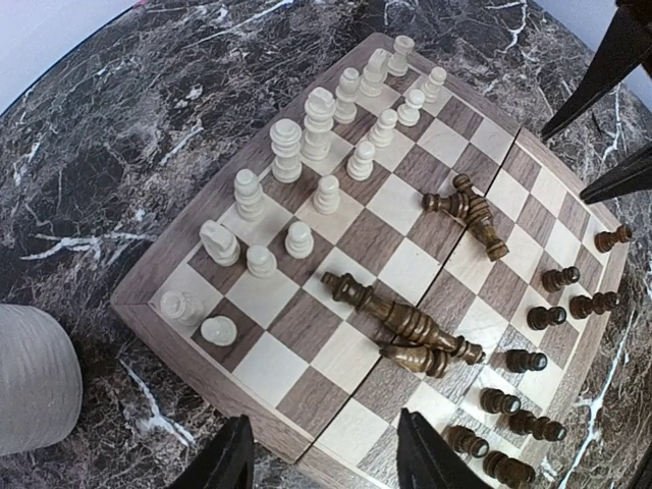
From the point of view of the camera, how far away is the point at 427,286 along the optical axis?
0.196 meters

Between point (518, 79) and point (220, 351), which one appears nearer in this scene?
point (220, 351)

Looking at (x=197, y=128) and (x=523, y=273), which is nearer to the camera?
(x=523, y=273)

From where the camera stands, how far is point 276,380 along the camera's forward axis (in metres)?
0.177

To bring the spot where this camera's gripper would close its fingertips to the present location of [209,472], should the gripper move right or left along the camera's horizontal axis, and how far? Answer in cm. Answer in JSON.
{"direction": "left", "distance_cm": 2.5}

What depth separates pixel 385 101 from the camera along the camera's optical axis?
0.759 feet

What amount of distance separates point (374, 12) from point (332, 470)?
383 mm

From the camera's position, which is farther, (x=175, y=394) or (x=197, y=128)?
(x=197, y=128)

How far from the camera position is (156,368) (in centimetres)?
19.7

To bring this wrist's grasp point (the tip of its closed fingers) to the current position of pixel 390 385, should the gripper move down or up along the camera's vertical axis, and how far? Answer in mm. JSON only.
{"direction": "down", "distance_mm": 23}

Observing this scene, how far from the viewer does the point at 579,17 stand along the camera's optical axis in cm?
34.2

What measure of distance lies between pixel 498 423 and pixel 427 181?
160mm

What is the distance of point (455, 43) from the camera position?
29.1cm

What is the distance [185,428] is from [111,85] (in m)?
0.285

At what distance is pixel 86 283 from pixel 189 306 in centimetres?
10.8

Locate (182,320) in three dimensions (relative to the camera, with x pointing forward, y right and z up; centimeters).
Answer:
(17.9, -7.3, -4.1)

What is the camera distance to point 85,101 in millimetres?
247

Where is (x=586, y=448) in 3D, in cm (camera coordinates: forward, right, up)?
(19.3, 22.1, -16.6)

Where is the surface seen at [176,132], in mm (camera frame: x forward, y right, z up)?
(242, -107, 86)

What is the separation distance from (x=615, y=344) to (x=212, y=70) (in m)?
0.422

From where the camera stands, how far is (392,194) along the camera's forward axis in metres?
0.211

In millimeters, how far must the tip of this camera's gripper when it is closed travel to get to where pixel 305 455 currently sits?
95

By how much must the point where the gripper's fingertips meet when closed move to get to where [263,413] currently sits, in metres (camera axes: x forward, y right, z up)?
(0.079, -0.031, -0.035)

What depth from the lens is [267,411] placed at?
172 mm

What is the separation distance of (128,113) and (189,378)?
21.3 centimetres

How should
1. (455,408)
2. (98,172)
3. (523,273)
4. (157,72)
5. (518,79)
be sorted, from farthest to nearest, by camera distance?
(518,79), (157,72), (98,172), (523,273), (455,408)

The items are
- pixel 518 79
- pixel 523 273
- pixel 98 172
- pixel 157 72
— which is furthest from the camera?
pixel 518 79
